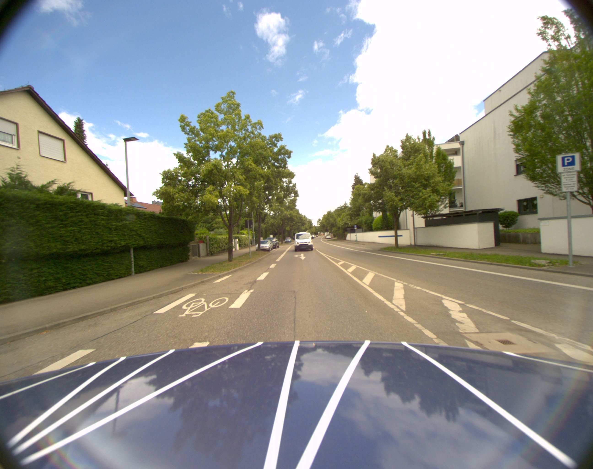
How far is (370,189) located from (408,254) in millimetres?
5713

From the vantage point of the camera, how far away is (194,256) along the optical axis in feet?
53.8

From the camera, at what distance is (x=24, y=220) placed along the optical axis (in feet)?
17.9

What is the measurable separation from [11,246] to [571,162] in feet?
53.7

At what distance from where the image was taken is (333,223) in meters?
57.7

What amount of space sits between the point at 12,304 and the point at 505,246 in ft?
72.0

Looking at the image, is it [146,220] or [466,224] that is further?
[466,224]

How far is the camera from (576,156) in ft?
26.1

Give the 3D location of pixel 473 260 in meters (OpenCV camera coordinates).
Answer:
(8.08, 1.11, 9.59)

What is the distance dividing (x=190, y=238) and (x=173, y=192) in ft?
15.6

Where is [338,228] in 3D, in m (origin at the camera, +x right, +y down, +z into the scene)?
(11.68, -2.24, 59.34)

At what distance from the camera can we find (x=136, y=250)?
30.4ft

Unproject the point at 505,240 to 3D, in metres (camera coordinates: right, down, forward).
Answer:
(14.24, 0.24, 14.26)

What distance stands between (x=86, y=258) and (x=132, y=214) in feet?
7.80

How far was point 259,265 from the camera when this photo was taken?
494 inches

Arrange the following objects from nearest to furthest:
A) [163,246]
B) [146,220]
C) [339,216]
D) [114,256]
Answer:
1. [114,256]
2. [146,220]
3. [163,246]
4. [339,216]

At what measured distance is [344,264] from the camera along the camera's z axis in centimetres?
1157

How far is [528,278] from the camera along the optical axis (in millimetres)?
6571

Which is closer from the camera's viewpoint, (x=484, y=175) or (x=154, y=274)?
(x=154, y=274)

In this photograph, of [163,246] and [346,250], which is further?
[346,250]

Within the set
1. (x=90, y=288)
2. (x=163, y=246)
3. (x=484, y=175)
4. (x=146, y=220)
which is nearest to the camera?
(x=90, y=288)

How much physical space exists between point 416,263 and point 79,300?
13132mm

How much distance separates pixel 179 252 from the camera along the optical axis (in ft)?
44.0
